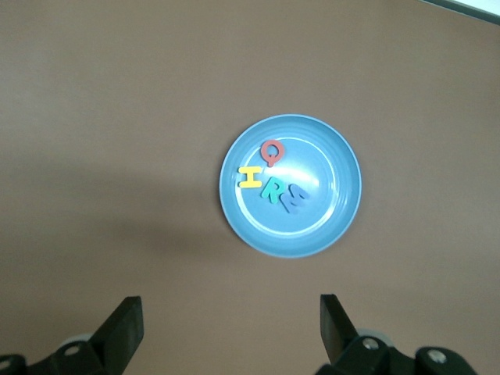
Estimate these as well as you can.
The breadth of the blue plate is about 195 mm.
